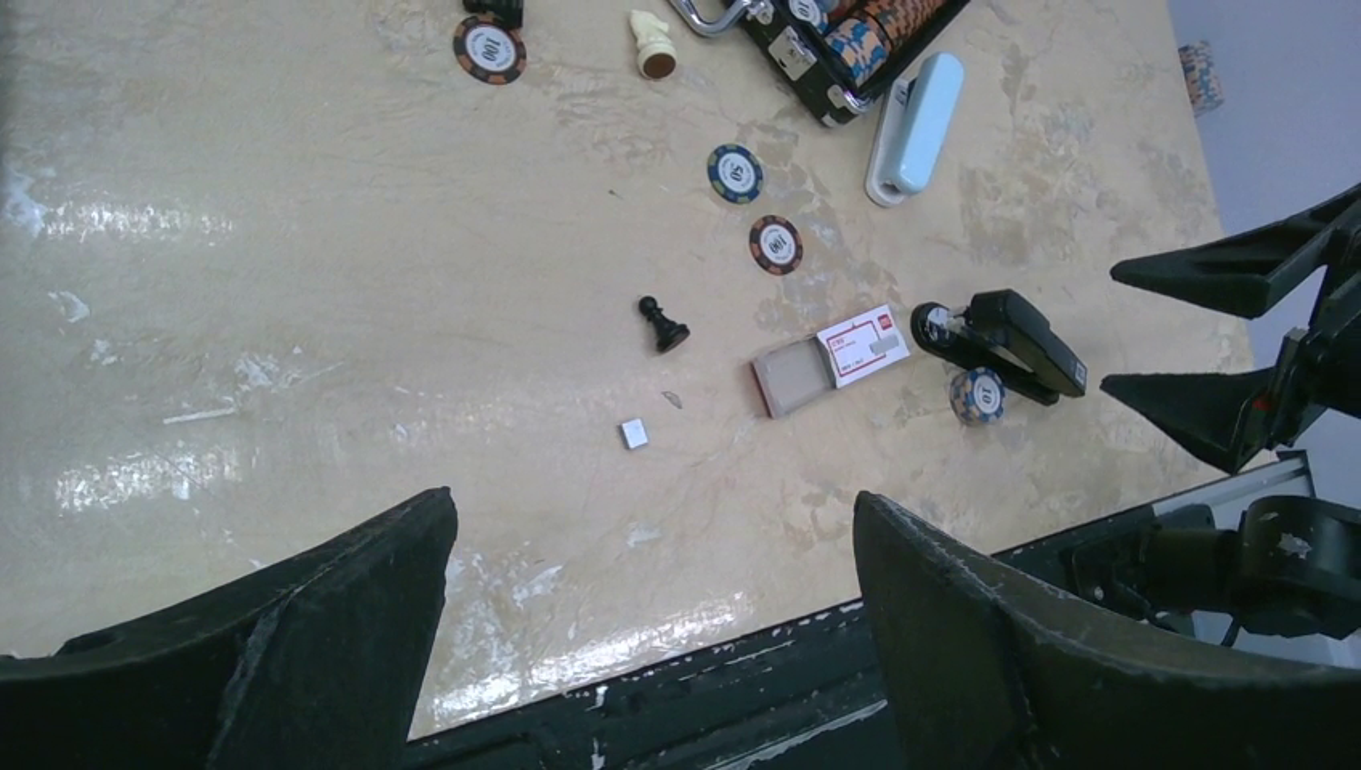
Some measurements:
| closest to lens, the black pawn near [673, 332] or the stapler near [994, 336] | The black pawn. |
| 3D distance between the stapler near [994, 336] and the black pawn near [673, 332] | 233 mm. |
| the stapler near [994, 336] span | 131 mm. |
